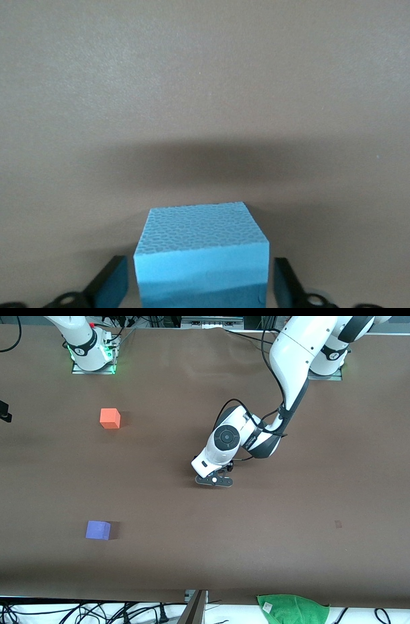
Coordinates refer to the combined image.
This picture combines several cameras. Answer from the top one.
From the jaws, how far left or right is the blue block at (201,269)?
0.3 centimeters to the right.
